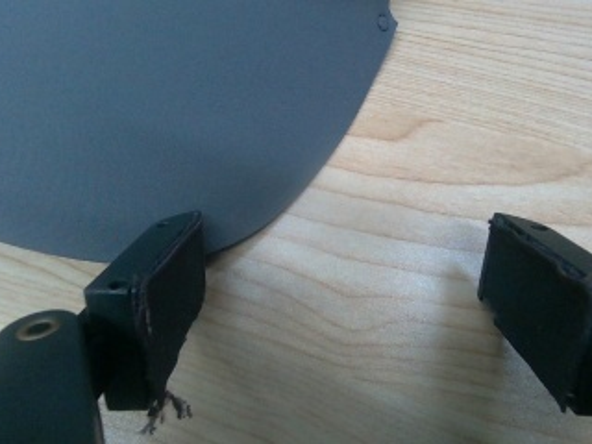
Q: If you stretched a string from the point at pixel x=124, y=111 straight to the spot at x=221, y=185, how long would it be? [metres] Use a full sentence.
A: Going straight from the point at pixel x=124, y=111 to the spot at x=221, y=185 covers 0.031 m.
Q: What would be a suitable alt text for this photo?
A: Two black gripper jaws above a pale wooden surface, with a flat dark grey item with a curved edge at the upper left.
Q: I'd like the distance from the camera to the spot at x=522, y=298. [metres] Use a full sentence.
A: Seen from the camera, the spot at x=522, y=298 lies at a depth of 0.076 m.
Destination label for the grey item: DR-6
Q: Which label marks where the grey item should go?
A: DR-6
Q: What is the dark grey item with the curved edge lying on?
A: a light wooden surface
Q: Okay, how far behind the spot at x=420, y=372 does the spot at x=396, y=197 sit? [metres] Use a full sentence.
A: The spot at x=396, y=197 is farther from the camera than the spot at x=420, y=372 by 0.023 m.
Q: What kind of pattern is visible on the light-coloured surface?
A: wavy wood grain
